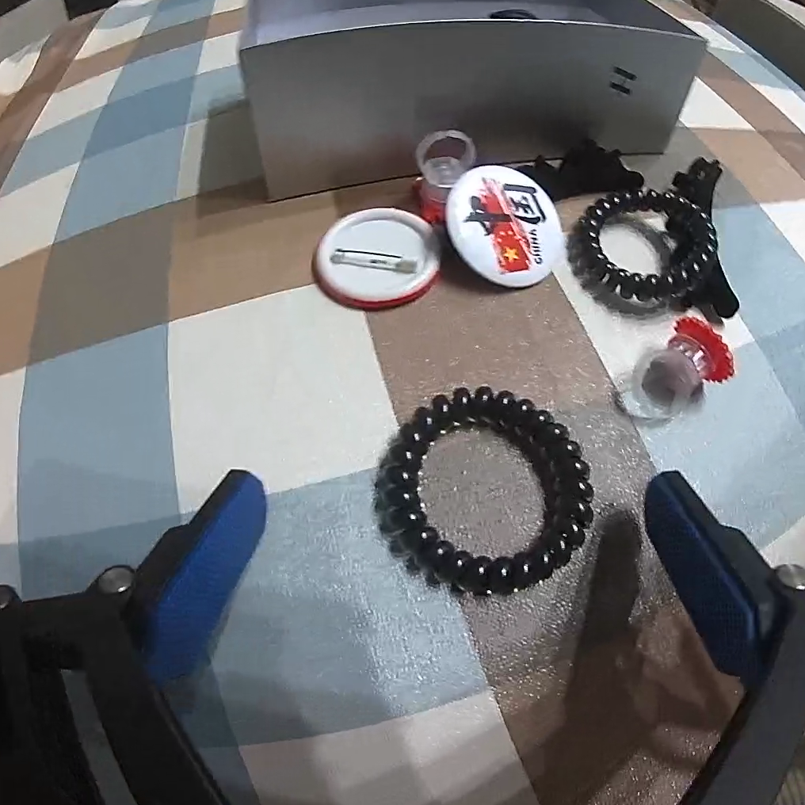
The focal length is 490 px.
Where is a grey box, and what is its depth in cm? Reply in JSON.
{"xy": [359, 59], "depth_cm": 13.4}
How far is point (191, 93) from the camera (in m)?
0.219
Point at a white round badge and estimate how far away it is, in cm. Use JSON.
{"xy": [500, 219], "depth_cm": 15.3}
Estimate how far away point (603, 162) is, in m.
0.182
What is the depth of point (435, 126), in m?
0.167
